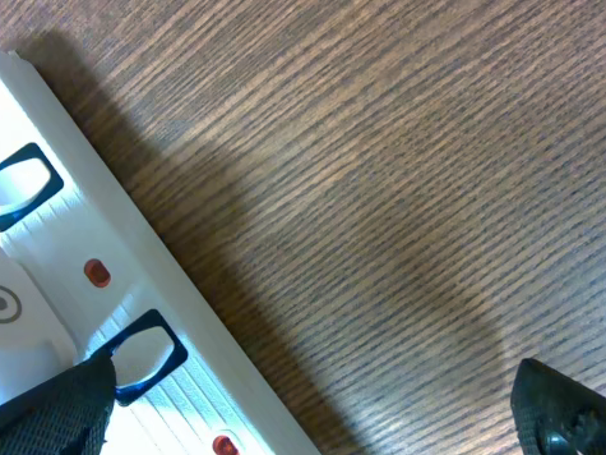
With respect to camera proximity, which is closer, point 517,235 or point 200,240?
point 517,235

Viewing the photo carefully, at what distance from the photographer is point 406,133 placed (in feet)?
0.334

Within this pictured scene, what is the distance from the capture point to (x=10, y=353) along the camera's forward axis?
0.080 m

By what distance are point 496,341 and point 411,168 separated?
1.90 inches

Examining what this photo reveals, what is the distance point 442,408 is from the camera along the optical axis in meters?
0.106

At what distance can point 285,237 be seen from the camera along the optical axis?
0.112 meters

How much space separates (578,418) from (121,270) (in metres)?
0.102

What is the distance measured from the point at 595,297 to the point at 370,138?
65 mm

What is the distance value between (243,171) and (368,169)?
0.034 metres

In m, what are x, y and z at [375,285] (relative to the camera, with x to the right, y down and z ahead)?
(0.019, 0.015, 0.108)

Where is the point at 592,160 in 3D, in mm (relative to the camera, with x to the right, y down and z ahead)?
(66, -15, 92)

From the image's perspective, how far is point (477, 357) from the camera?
103 millimetres

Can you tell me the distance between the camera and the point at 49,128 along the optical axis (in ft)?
0.366

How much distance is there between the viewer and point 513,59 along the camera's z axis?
94 millimetres

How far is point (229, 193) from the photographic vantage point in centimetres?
11.5

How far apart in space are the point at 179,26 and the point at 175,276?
0.226ft

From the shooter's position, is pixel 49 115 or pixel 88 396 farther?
pixel 49 115

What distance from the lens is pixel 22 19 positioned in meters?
0.127

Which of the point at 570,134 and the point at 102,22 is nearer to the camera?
the point at 570,134

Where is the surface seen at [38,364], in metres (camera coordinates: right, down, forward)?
(-0.053, 0.028, 0.084)

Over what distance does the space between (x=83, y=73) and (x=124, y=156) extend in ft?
0.091
